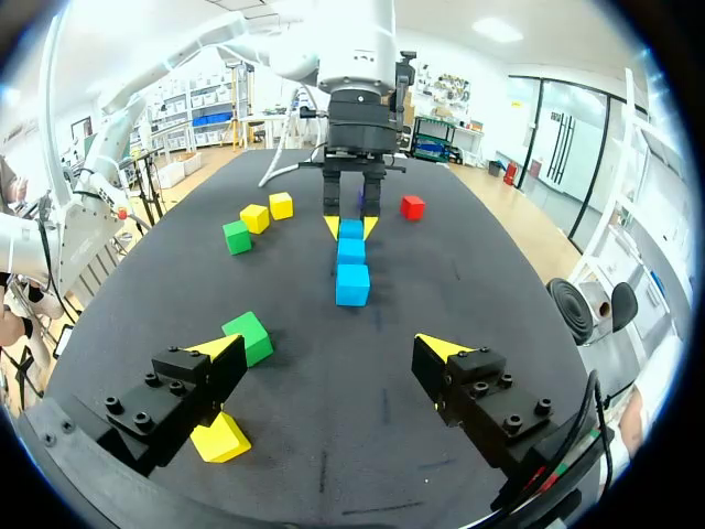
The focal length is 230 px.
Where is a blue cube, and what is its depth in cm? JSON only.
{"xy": [354, 276], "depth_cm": 22.4}
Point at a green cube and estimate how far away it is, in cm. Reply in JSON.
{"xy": [258, 346], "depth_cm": 16.4}
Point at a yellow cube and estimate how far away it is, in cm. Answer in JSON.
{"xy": [256, 215], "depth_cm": 30.3}
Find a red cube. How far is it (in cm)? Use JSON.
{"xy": [412, 204], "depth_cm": 36.2}
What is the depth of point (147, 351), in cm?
15.9
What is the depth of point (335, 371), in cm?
17.6
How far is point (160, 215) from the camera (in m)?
1.23
